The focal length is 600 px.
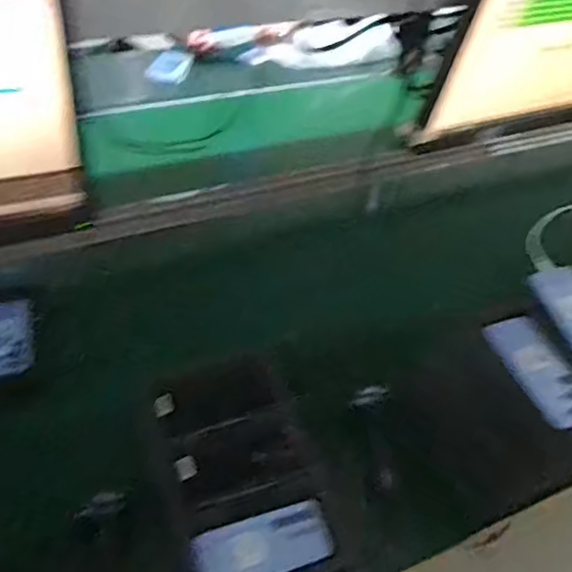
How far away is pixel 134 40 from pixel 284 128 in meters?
0.635

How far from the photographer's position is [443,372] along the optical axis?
0.937 m

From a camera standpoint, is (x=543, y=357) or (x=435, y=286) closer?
(x=543, y=357)

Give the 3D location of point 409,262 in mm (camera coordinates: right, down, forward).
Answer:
(218, -43, 1058)

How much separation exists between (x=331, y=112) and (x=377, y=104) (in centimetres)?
14.9

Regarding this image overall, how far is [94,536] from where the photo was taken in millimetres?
831

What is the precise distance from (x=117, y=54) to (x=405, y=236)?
4.497 ft

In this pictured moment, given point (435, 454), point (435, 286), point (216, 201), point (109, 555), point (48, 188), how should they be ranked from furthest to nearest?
point (216, 201) > point (435, 286) > point (435, 454) > point (109, 555) > point (48, 188)

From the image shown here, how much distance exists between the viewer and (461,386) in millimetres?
926

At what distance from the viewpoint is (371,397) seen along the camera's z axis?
95.2 centimetres

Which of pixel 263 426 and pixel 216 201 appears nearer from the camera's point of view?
pixel 263 426

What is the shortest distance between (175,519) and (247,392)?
0.214 m

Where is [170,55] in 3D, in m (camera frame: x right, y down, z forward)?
(-0.359, -0.714, 1.812)

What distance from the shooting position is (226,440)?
2.955 ft

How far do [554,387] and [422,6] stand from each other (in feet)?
1.713

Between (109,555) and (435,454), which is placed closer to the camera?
(109,555)

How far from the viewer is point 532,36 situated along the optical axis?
79.3 cm

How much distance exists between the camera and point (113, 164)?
1412mm

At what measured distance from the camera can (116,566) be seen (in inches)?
31.80

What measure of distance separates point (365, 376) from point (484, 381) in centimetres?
18.0

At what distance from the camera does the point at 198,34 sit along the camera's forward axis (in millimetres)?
1810

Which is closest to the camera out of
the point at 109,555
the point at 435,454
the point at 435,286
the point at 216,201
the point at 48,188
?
the point at 48,188

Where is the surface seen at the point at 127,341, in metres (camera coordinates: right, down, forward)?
(-0.282, 0.096, 1.078)
